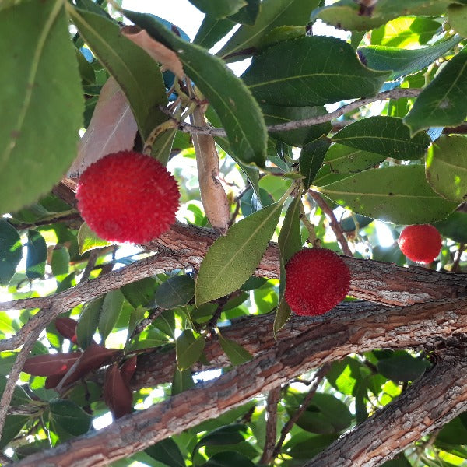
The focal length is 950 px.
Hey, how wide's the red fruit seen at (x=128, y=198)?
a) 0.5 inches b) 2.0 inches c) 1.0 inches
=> c)
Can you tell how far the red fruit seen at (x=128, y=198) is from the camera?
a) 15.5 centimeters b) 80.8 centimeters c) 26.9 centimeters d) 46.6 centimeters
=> c)
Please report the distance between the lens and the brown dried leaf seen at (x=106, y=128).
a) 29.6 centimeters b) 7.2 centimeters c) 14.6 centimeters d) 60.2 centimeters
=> a)
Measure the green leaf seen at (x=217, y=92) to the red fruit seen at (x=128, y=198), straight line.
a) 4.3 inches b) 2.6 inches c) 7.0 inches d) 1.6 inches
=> d)
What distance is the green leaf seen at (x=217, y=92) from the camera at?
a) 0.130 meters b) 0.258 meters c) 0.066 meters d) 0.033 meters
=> b)
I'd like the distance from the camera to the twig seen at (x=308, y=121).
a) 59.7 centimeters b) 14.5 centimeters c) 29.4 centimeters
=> c)
